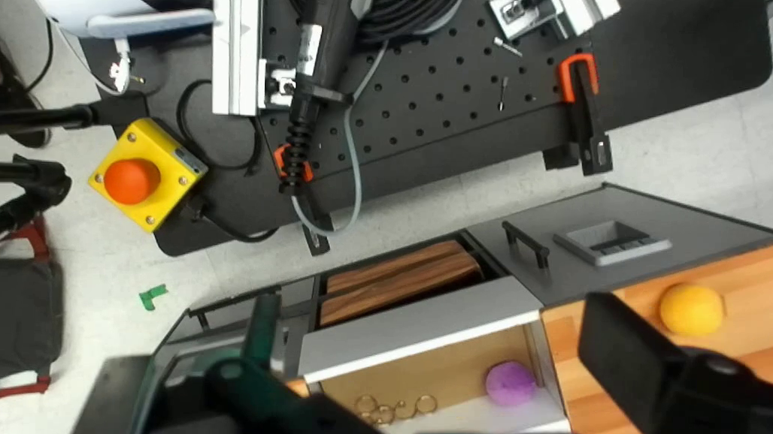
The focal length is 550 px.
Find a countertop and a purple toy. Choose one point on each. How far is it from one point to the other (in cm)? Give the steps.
Countertop: at (768, 277), depth ≈ 69.3 cm
Purple toy: at (510, 383), depth ≈ 82.1 cm
Gap across the image ≈ 32.7 cm
Depth gap = 82.1 - 69.3 = 12.8 cm
Straight-line distance = √(gap across the image² + depth gap²) = √(32.7² + 12.8²) = 35.1 cm
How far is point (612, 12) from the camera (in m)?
0.543
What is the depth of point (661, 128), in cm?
131.2
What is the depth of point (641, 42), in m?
0.581
